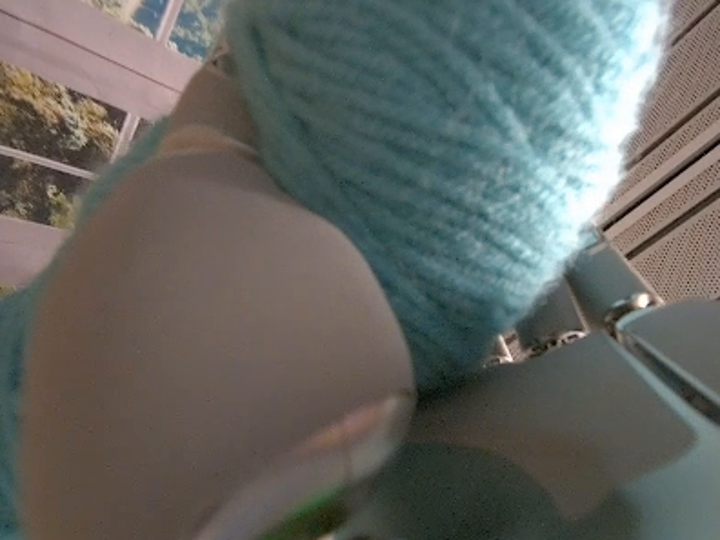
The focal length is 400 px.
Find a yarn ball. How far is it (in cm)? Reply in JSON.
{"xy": [446, 44], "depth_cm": 6.7}
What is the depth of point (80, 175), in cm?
54.8
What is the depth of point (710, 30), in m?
1.076
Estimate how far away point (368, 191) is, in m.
0.070
